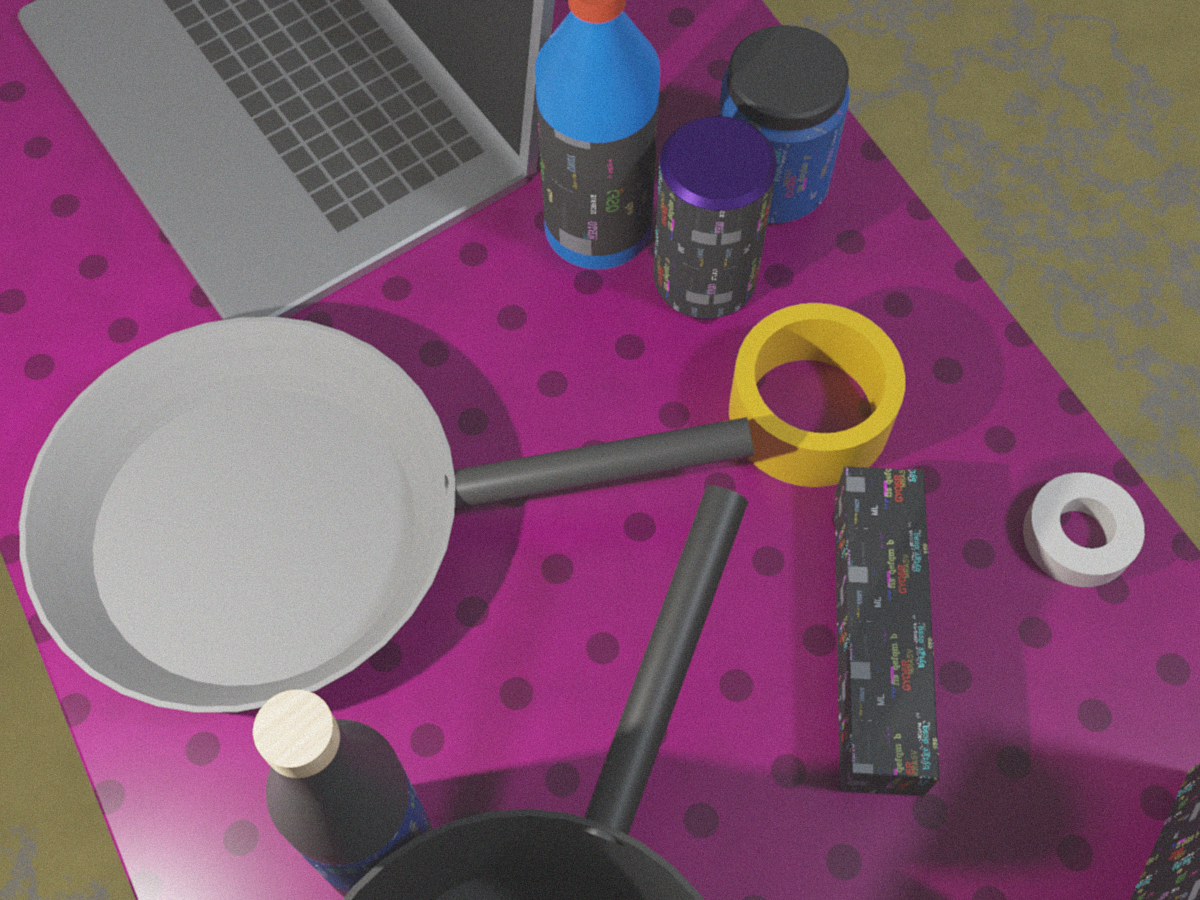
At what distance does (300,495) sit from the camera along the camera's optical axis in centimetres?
83.9

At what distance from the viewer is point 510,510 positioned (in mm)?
839

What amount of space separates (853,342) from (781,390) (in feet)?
0.178

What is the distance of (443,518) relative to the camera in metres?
0.794

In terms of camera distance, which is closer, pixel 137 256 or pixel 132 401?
pixel 132 401

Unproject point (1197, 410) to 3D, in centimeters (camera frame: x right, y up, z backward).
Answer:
(74.3, 4.9, -177.9)

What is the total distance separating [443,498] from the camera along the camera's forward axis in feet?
2.626

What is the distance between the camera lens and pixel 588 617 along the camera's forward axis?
2.655 ft

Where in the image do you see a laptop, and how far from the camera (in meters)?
(302, 126), 0.950 meters

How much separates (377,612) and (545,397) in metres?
0.168

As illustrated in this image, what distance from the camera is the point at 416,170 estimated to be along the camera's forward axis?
934 mm

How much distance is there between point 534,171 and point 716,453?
264 mm

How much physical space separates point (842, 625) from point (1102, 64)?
59.64 inches

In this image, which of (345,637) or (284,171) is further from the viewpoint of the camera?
(284,171)

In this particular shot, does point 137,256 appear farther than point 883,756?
Yes

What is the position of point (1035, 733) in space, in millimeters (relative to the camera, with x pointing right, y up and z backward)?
(237, -154, -779)

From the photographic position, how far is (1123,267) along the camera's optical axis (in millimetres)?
1874

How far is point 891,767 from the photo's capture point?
2.395 ft
